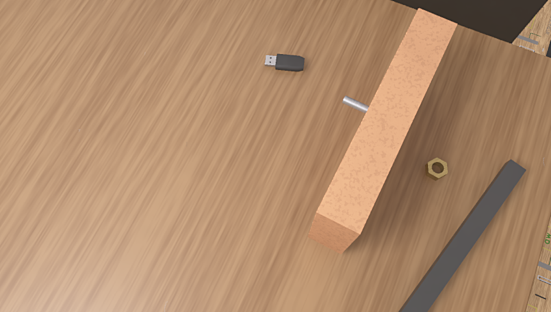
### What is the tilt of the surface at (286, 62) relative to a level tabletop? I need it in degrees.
1

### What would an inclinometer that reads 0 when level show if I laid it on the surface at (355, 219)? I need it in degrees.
0

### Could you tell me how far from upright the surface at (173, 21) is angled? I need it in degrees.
90

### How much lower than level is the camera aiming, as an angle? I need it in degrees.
71

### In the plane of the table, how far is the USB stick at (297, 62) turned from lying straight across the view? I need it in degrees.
6

